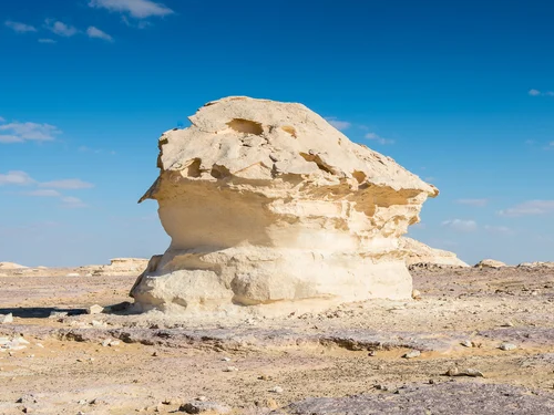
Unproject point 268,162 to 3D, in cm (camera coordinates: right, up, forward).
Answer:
(-13, 74, 998)

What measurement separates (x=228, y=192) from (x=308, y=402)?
510 cm

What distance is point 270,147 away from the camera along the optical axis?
1032 centimetres

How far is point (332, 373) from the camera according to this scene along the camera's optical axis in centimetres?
675

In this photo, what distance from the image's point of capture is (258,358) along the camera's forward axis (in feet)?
25.2

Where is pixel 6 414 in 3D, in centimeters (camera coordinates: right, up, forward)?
(-236, -180, 539)

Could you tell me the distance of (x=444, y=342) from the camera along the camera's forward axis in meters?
7.65

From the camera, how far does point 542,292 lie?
45.8ft

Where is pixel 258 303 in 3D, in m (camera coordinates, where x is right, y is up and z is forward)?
(-0.30, -1.57, 9.99)

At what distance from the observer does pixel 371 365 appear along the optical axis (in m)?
7.03

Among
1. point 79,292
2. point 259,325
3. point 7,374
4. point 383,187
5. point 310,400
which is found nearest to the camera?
point 310,400

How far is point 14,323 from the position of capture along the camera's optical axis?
1079 cm

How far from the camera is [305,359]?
753 cm

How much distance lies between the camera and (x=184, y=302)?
10.2 meters

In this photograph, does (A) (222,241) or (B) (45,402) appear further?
(A) (222,241)

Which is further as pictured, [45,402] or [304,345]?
[304,345]

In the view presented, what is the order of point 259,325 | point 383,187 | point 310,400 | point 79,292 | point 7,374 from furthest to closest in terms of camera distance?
point 79,292 → point 383,187 → point 259,325 → point 7,374 → point 310,400

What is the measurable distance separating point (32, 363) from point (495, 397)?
5.69 metres

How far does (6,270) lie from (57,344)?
30909 millimetres

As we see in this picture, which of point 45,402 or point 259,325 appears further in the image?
point 259,325

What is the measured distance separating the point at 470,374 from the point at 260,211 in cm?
485

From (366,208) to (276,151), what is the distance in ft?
7.49

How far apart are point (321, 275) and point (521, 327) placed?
323cm
